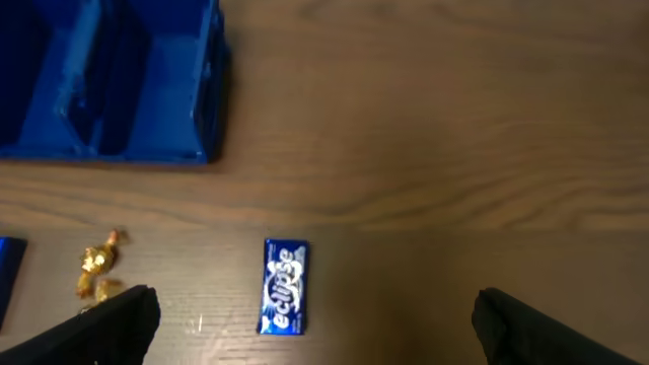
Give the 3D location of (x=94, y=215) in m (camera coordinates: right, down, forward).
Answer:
(-0.205, 0.027, 0.297)

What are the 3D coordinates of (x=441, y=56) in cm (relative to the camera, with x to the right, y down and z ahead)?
(13.7, -15.0, 38.2)

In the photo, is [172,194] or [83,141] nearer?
[83,141]

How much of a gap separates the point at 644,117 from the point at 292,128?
1.326ft

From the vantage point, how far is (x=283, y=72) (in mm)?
358

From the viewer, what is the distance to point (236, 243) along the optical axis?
300 mm

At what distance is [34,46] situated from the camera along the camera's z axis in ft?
1.08

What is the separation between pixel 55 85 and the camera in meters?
0.33

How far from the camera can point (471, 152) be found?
1.141 ft

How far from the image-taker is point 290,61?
14.28 inches

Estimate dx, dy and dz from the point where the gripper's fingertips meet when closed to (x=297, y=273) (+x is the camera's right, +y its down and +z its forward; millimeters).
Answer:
(-21, 42, 176)

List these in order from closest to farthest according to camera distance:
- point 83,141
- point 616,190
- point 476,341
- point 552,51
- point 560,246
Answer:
point 83,141 < point 476,341 < point 560,246 < point 616,190 < point 552,51

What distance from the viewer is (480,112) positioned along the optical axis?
0.36 m

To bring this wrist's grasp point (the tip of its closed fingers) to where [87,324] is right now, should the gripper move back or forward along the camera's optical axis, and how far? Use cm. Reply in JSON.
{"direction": "back", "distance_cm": 3.1}

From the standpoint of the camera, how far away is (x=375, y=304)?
29.4cm

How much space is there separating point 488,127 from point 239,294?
30.6 cm

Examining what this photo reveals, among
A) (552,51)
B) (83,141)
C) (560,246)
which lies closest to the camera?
(83,141)

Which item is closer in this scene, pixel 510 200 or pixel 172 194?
pixel 172 194

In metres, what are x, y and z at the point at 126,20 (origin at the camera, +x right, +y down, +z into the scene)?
(-0.185, -0.156, 0.310)

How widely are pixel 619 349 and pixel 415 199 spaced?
0.23m

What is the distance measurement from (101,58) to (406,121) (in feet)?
0.94

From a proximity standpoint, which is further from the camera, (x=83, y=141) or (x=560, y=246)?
(x=560, y=246)

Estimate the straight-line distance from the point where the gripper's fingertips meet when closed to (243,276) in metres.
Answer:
0.21

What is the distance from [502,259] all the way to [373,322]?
0.457ft

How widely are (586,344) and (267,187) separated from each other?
0.28 metres

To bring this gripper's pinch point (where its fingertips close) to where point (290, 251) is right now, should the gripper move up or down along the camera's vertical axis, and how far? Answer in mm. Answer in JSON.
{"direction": "down", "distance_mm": 25}

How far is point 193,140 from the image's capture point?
1.052ft
